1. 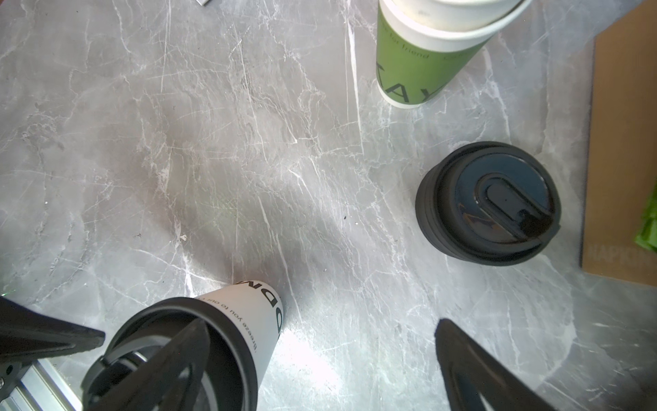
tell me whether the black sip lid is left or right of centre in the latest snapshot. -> Right
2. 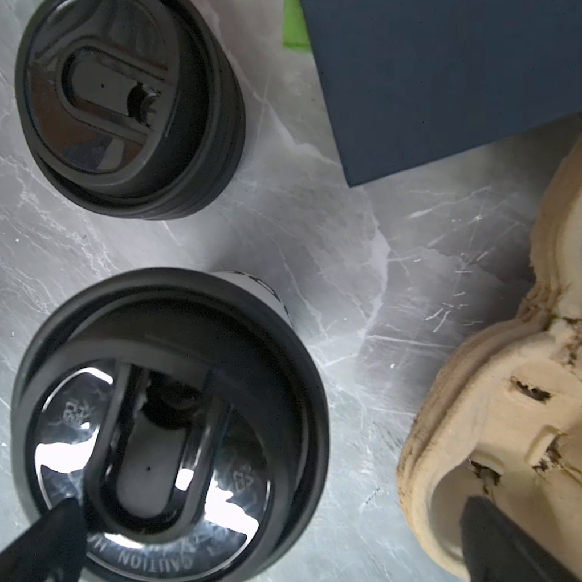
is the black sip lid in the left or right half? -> Left
